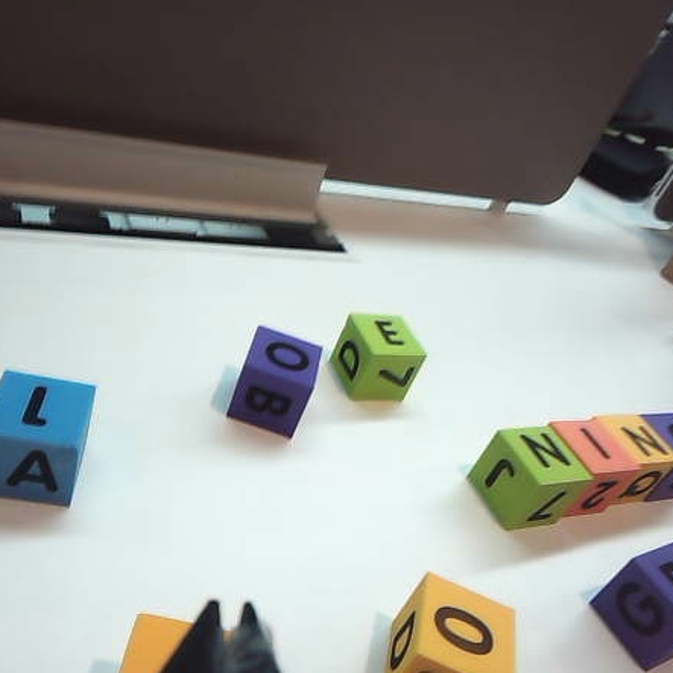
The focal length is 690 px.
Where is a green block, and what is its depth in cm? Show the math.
Pixel: (379, 357)
Endpoints: (360, 398), (396, 316)
Size in the image = sqrt((396 - 360)**2 + (398 - 316)**2) = 90 px
True size ~ 7.5 cm
Distance from the camera = focal length * true size / size in the image = 690 * 7.5 / 90 = 57.5 cm
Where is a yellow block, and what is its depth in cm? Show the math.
Pixel: (450, 666)
Endpoints: (389, 644), (514, 644)
Size in the image = 514 - 389 = 125 px
True size ~ 6.4 cm
Distance from the camera = focal length * true size / size in the image = 690 * 6.4 / 125 = 35.3 cm
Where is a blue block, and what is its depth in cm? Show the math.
Pixel: (37, 418)
Endpoints: (22, 499), (42, 378)
Size in the image = sqrt((42 - 22)**2 + (499 - 378)**2) = 123 px
True size ~ 6.8 cm
Distance from the camera = focal length * true size / size in the image = 690 * 6.8 / 123 = 38.1 cm
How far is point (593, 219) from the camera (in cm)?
109.4
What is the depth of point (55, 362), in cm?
48.3
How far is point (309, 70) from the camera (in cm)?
72.1
